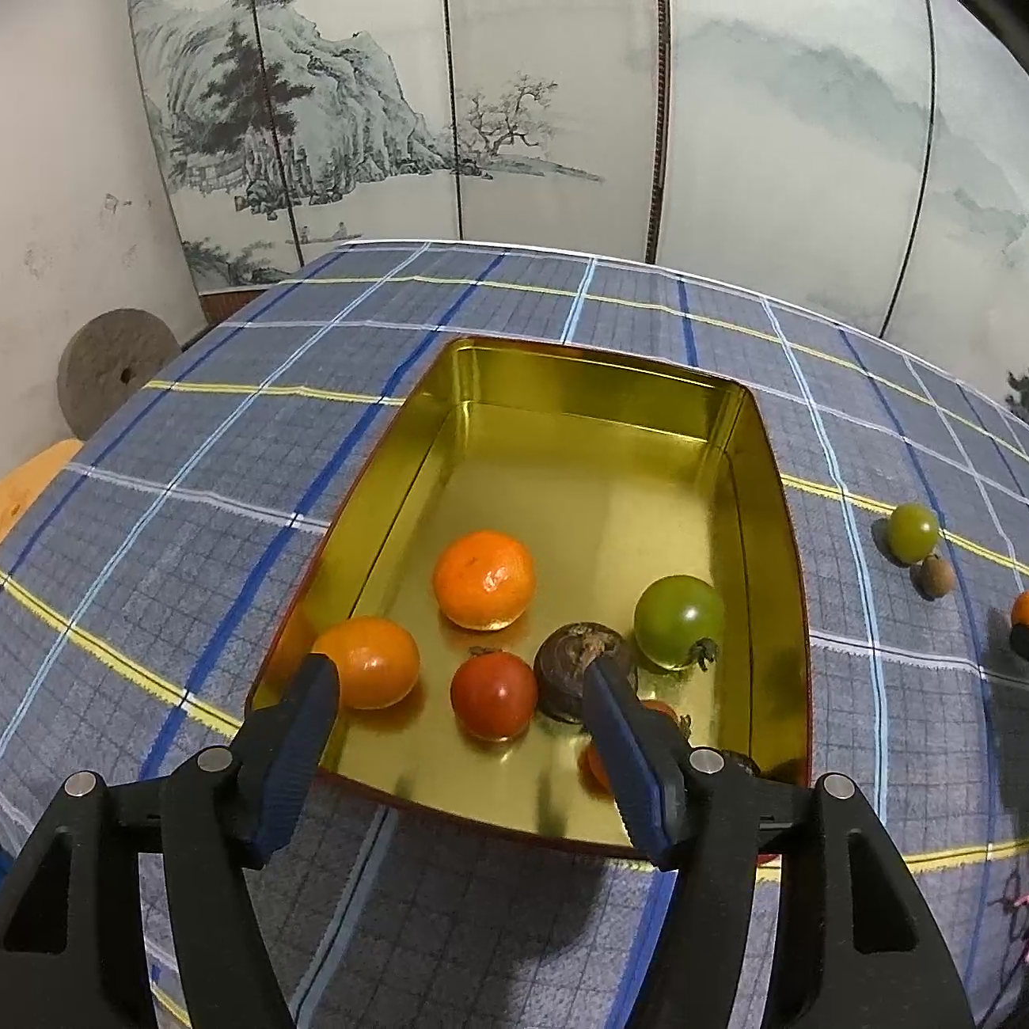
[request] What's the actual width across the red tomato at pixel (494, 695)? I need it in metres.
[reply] 0.029 m
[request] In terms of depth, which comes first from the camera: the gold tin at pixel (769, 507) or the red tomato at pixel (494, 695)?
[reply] the red tomato
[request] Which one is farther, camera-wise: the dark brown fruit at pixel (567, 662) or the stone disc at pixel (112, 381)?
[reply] the stone disc
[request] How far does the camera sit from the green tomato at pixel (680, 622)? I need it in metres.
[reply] 0.163 m
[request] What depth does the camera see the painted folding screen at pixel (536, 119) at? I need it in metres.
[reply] 0.677 m
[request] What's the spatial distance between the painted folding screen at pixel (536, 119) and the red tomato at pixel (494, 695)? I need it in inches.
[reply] 40.0 in
